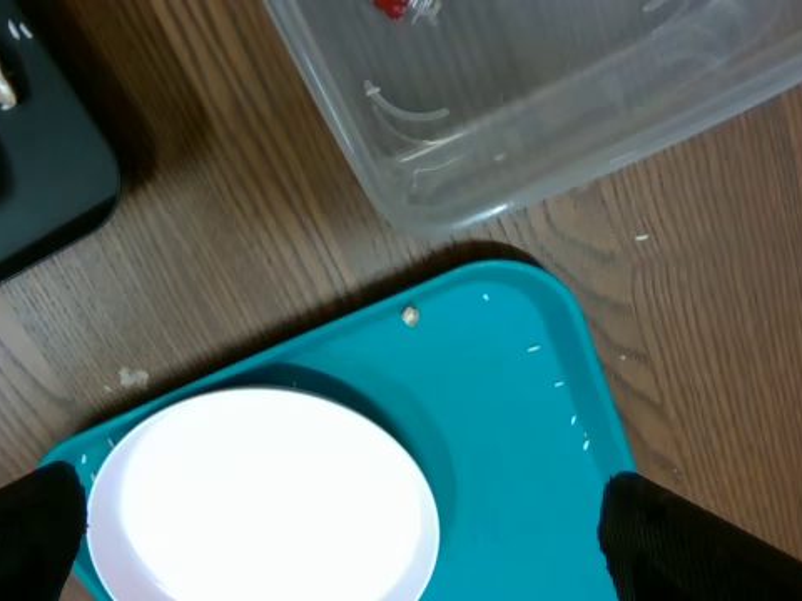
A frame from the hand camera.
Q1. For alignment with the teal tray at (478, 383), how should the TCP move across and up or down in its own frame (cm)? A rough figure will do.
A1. 7 cm to the right, 9 cm down

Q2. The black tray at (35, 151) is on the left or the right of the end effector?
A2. left

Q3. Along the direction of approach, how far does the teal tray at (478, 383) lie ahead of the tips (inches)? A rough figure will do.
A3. 7 in

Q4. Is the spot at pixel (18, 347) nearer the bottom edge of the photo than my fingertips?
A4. no

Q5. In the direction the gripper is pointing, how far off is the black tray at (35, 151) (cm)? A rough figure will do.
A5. 17 cm

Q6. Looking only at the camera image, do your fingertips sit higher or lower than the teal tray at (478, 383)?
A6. lower

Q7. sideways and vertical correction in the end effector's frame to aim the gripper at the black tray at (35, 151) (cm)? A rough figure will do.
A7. 14 cm to the left, 3 cm up

